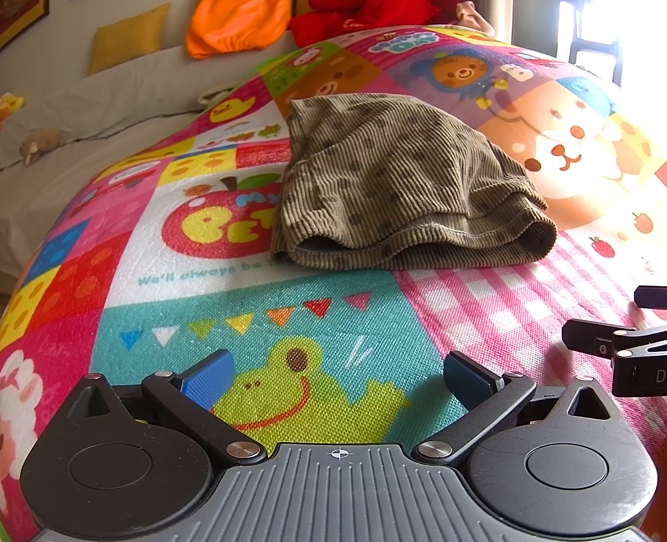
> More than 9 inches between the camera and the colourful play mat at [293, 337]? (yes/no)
No.
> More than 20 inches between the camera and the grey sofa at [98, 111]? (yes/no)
Yes.
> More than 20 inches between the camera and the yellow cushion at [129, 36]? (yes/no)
Yes.
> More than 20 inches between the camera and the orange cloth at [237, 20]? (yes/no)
Yes.
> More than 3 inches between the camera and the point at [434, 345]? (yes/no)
Yes.
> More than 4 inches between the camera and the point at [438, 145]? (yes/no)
Yes.
